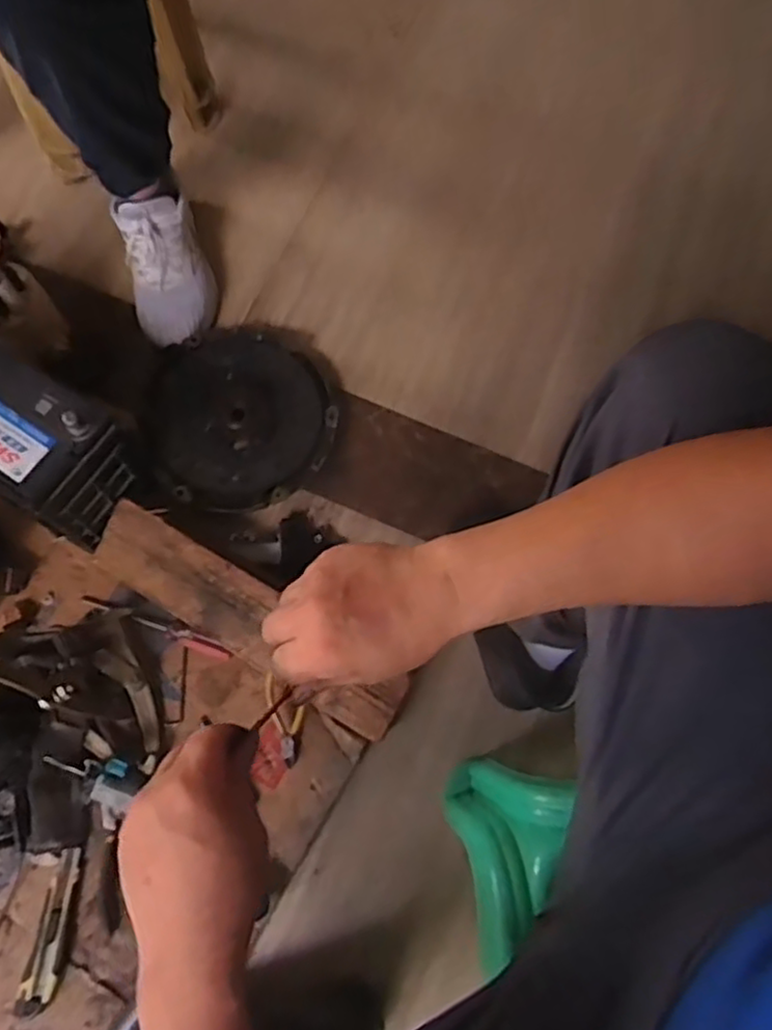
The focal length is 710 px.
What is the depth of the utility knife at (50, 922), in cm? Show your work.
Edge pixels: (81, 847), (28, 1017)
Real size across the line of sight ≈ 18.8 cm
Size in the image = sqrt((81 - 28)^2 + (1017 - 847)^2) = 178 px
Distance = focal length * real size / size in the image = 710 * 18.8 / 178 = 75.0 cm
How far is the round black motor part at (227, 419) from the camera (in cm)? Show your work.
Edge pixels: (141, 416), (340, 416)
Real size across the line of sight ≈ 26.1 cm
Size in the image = 340 - 141 = 199 px
Distance = focal length * real size / size in the image = 710 * 26.1 / 199 = 93.1 cm
